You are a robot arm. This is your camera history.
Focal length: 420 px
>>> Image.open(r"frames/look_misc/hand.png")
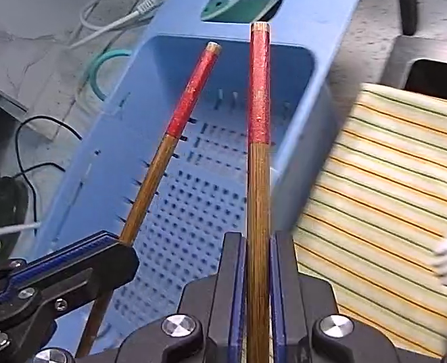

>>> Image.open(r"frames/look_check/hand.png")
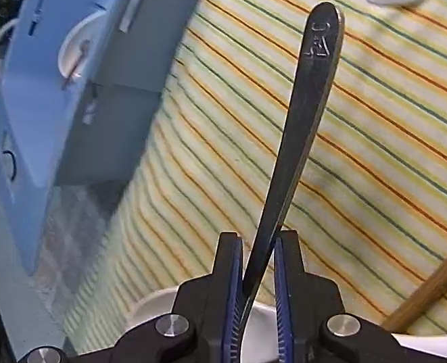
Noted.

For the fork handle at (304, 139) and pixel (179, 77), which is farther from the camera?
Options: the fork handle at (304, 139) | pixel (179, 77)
pixel (179, 77)

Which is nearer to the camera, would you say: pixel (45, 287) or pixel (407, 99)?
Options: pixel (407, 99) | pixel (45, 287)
pixel (407, 99)

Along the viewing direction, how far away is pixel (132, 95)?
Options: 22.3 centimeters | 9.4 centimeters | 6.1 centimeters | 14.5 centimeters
22.3 centimeters

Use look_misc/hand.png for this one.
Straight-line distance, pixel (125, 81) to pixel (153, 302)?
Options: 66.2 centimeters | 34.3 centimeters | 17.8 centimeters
17.8 centimeters

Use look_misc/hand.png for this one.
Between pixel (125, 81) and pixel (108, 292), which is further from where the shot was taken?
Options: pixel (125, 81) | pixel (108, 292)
pixel (125, 81)

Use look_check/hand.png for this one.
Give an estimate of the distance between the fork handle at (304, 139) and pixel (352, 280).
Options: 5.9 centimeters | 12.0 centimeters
5.9 centimeters

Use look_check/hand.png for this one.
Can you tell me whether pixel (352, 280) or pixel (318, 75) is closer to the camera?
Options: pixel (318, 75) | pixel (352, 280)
pixel (318, 75)

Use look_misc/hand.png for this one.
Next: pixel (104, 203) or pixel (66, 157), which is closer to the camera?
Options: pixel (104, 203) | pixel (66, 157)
pixel (104, 203)

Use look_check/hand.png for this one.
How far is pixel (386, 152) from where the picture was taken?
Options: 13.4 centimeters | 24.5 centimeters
13.4 centimeters

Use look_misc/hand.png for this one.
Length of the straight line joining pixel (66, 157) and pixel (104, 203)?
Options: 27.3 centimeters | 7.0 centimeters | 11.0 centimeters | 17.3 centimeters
17.3 centimeters

